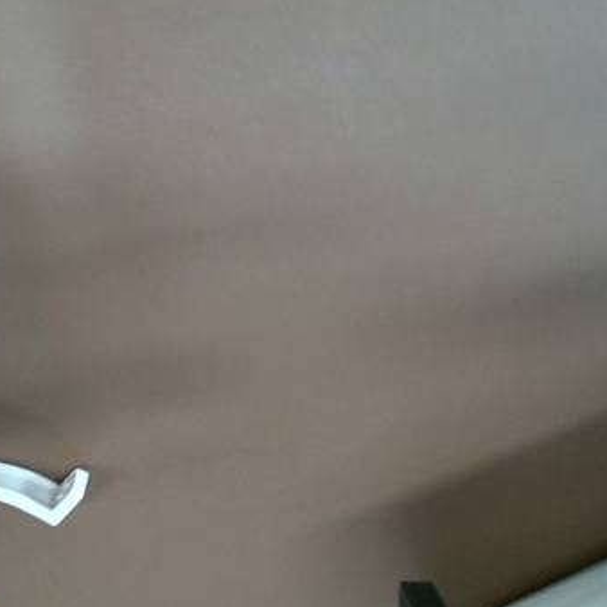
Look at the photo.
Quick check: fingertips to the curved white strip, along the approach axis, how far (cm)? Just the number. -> 22.0
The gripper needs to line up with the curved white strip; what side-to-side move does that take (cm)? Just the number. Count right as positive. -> -11.5
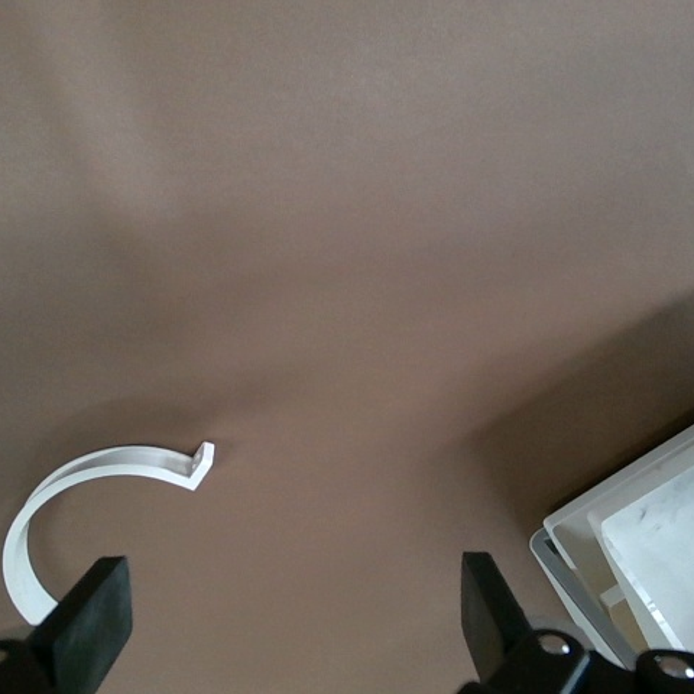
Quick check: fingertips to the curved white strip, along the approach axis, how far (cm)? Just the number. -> 21.4
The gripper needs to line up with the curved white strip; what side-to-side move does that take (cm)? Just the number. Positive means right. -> -12.1
